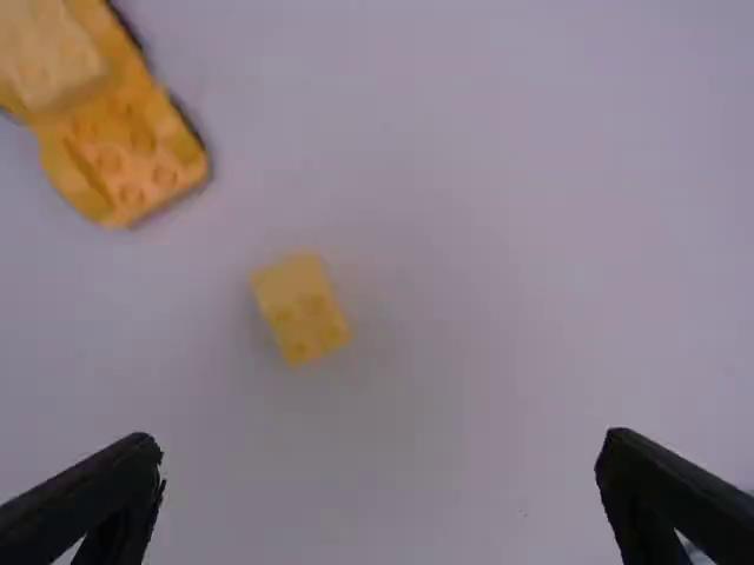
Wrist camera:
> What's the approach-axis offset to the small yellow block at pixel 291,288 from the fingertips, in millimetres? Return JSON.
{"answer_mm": 120}
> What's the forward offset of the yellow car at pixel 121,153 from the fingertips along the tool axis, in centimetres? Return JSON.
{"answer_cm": 12.3}
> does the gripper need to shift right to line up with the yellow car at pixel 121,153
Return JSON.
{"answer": false}
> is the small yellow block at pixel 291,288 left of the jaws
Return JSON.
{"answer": true}
